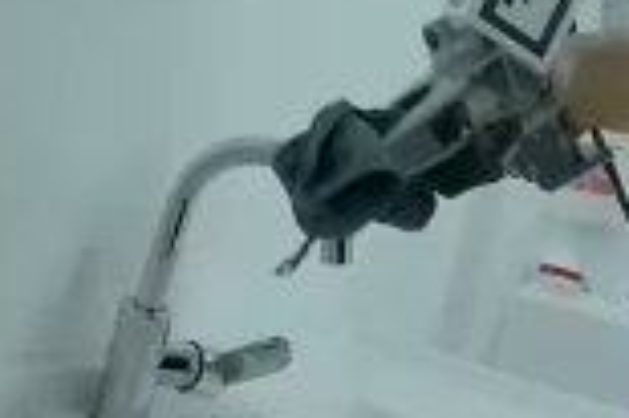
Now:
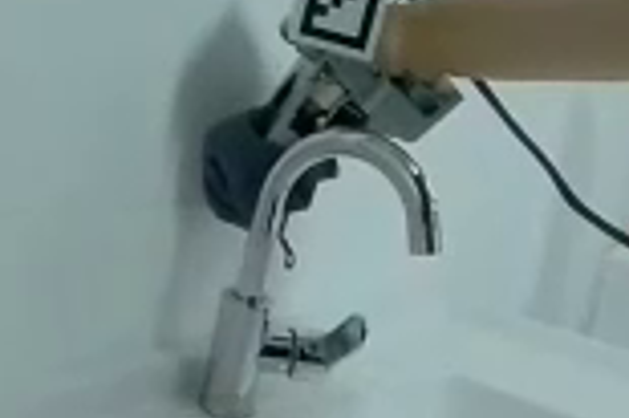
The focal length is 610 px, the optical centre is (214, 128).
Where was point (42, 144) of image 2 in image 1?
out of view
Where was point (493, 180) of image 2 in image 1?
hidden
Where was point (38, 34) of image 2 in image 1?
out of view
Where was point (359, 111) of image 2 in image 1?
moved
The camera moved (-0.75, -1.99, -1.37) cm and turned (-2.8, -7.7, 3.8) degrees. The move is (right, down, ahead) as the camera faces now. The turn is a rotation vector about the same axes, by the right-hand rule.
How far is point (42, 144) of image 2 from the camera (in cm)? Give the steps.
Same point in image 1: out of view, so can't triangulate
Depth ≈ 43.3 cm
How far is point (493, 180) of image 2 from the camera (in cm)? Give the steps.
Same point in image 1: hidden, so can't triangulate
Depth ≈ 97.9 cm
